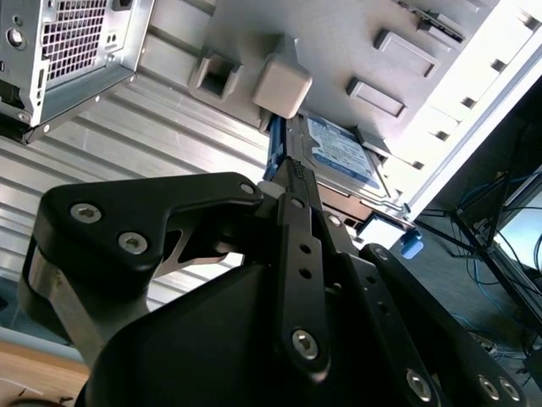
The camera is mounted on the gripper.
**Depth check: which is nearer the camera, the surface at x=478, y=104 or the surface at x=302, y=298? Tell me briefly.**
Closer: the surface at x=302, y=298

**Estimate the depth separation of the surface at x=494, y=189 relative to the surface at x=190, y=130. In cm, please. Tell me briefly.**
82.9 centimeters behind.

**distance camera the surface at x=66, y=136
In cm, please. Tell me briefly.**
About 36.6 centimeters.

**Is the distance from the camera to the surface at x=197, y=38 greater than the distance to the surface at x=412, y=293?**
Yes.

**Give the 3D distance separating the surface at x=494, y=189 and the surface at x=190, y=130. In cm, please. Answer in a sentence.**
It's about 121.5 centimeters.

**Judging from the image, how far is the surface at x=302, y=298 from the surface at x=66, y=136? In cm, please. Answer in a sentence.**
My estimate is 38.3 centimeters.

